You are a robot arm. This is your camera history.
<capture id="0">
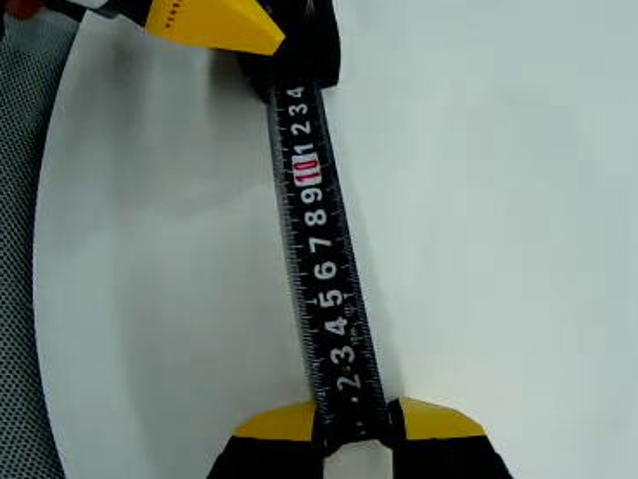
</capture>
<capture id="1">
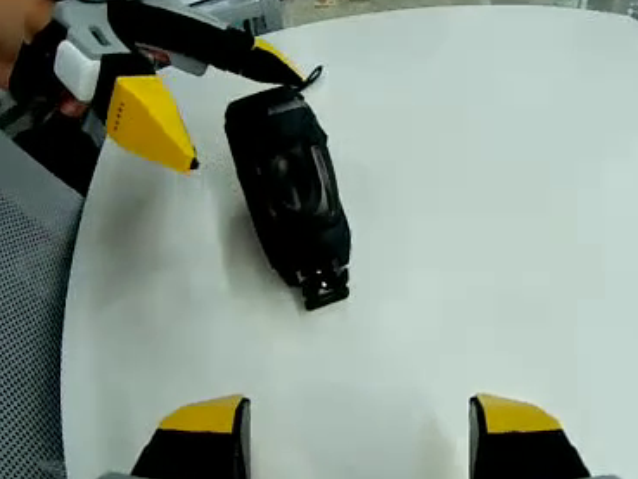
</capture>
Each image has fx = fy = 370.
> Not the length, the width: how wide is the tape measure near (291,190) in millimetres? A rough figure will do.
44 millimetres
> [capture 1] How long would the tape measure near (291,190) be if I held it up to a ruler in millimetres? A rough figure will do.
111 millimetres
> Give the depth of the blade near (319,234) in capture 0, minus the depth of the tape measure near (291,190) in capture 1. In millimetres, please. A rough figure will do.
-32 millimetres
